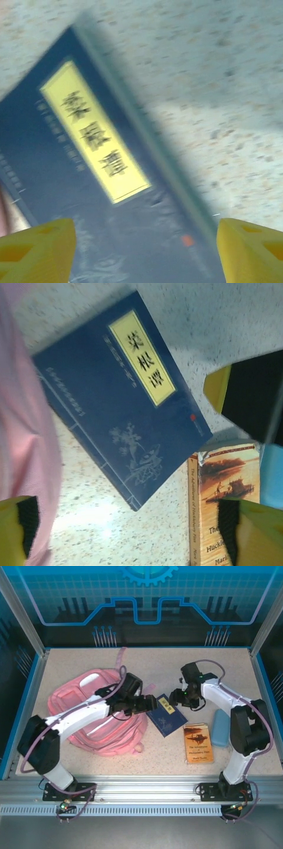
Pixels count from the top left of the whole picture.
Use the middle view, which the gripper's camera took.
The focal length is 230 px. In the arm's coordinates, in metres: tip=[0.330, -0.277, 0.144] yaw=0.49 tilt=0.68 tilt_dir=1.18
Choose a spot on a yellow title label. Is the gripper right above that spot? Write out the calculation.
Yellow title label: at (143, 358)
Spot straight below the gripper: (49, 454)
Offset right in the image ~ 0.091 m
Offset up in the image ~ 0.091 m
Image right, in the arm's axes = (cos(yaw), sin(yaw)) = (cos(0.49), sin(0.49)) = (0.882, 0.471)
Image up, in the arm's axes = (-sin(yaw), cos(yaw)) = (-0.471, 0.882)
Move = offset right * image right + offset up * image up = 0.091 * (0.882, 0.471) + 0.091 * (-0.471, 0.882) = (0.037, 0.123) m
New position = tip + move = (0.330, -0.277) + (0.037, 0.123) = (0.367, -0.154) m
Distance to move = sqrt(0.037**2 + 0.123**2) = 0.128 m
Lined up (within 0.02 m)? 0.128 >= 0.02, so no
